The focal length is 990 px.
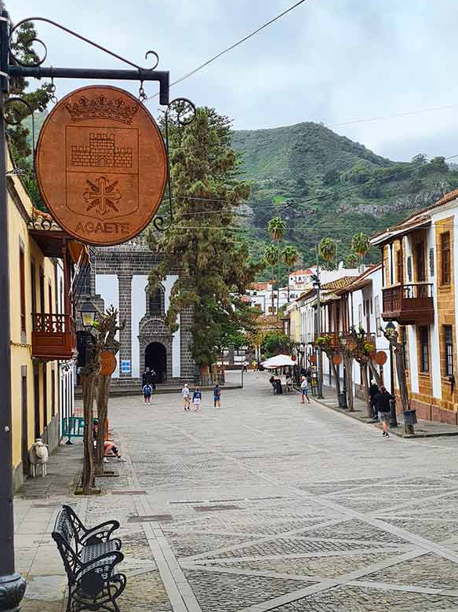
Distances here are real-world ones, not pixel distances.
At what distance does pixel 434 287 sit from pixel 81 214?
3025 centimetres

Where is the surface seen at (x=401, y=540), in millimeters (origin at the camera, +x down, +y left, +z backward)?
(2943, -2162, -12698)

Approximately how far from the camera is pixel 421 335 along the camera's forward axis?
37917 mm

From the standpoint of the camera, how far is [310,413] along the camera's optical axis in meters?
43.1

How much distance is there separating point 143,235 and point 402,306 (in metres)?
31.9

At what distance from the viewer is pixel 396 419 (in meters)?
35.8

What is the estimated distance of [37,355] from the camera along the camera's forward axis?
23548 mm

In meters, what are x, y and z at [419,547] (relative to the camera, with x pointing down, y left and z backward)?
(2.91, -2.30, -12.22)

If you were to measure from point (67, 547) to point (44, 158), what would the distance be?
410 cm

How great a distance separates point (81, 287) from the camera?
57.3 m

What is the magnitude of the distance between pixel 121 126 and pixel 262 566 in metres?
6.60

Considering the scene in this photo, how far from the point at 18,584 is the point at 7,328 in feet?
4.14

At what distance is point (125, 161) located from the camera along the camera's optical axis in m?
6.37

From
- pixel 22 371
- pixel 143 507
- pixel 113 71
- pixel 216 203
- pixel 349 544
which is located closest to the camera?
pixel 113 71

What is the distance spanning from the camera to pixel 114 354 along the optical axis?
21.1 m

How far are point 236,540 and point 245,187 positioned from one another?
176 feet

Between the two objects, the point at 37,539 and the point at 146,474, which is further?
the point at 146,474

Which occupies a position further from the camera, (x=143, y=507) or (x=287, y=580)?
(x=143, y=507)

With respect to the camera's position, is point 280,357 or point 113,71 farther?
point 280,357

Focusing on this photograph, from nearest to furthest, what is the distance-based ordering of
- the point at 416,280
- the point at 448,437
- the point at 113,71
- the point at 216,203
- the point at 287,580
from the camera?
the point at 113,71 → the point at 287,580 → the point at 448,437 → the point at 416,280 → the point at 216,203

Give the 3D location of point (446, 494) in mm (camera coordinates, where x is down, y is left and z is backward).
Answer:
(3223, -3734, -17314)

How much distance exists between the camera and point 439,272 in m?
34.7

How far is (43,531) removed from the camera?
14.1 m
